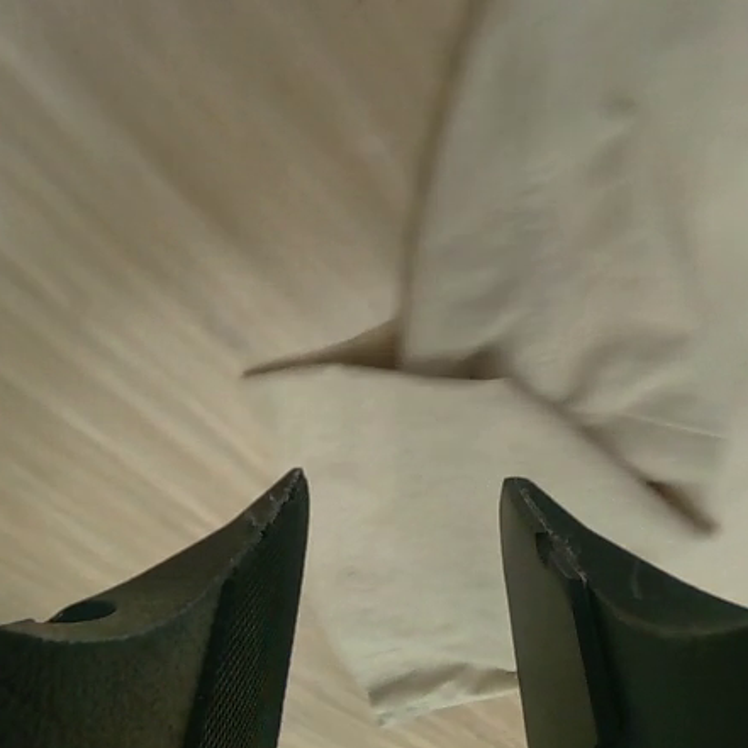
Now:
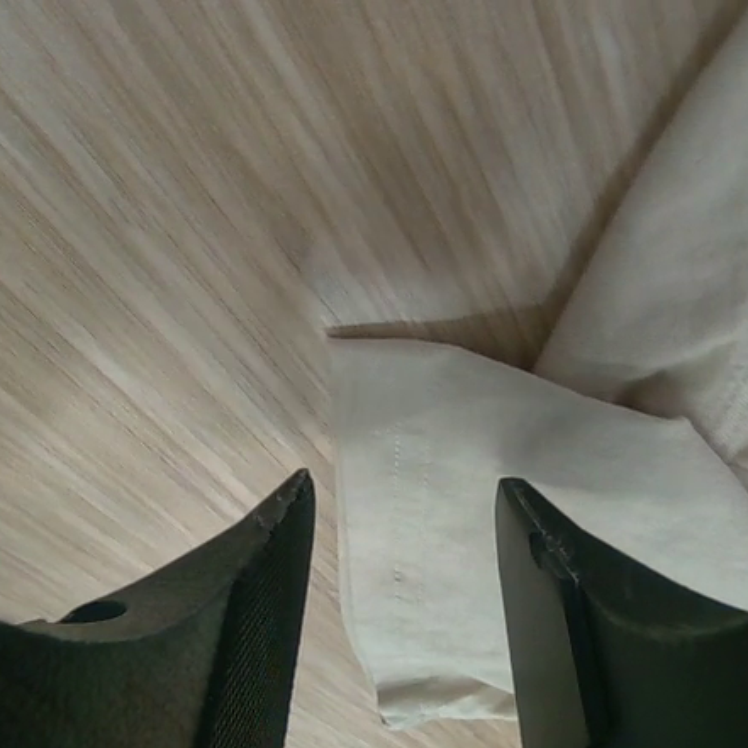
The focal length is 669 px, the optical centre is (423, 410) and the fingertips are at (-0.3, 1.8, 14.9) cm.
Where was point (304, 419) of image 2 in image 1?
[240, 446]
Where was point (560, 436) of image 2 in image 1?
[427, 414]
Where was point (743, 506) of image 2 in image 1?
[578, 440]
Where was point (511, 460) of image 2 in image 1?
[399, 443]
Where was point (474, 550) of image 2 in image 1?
[402, 532]
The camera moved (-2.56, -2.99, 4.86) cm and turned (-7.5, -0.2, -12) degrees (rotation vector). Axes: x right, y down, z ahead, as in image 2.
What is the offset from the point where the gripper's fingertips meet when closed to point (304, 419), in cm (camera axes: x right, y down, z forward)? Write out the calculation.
In image 1: (240, 446)
Lens distortion: small
Without the rotation = (240, 446) rotated by (7.5, 0.2, 12) degrees = (247, 320)
Parallax in y = 320 - 419 = -99 px
Pixels from centre = 320 - 410 = -90 px
Depth = (focal length * move down - pixels from centre * move ahead) / parallax = (669 * (-2.99) - (-90) * 4.86) / (-99) = (-2000.31 - (-437.4)) / (-99) = -1562.91 / (-99) = 15.8 cm
Right of the camera = (x - centre x) * depth / focal length = (304 - 423) * 15.8 / 669 = -2.8 cm
Down from the camera = (y - centre y) * depth / focal length = (419 - 410) * 15.8 / 669 = 0.2 cm
Offset = (right, down, depth) - fingertips = (-2.8, 0.2, 15.8) - (-0.3, 1.8, 14.9) = (-2.5, -1.6, 0.9) cm
Would closing now pinch that exact spot? no
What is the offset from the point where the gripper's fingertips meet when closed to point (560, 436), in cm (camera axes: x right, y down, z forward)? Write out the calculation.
In image 1: (427, 414)
Lens distortion: small
Without the rotation = (427, 414) rotated by (7.5, 0.2, 12) degrees = (438, 328)
Parallax in x = 438 - 560 = -122 px
Pixels from centre = 438 - 423 = 15 px
Depth = (focal length * move right - pixels from centre * move ahead) / parallax = (669 * (-2.56) - 15 * 4.86) / (-122) = (-1712.64 - 72.9) / (-122) = -1785.54 / (-122) = 14.6 cm
Right of the camera = (x - centre x) * depth / focal length = (560 - 423) * 14.6 / 669 = 3.0 cm
Down from the camera = (y - centre y) * depth / focal length = (436 - 410) * 14.6 / 669 = 0.6 cm
Offset = (right, down, depth) - fingertips = (3.0, 0.6, 14.6) - (-0.3, 1.8, 14.9) = (3.3, -1.2, -0.3) cm
Would closing now pinch that exact spot? maybe
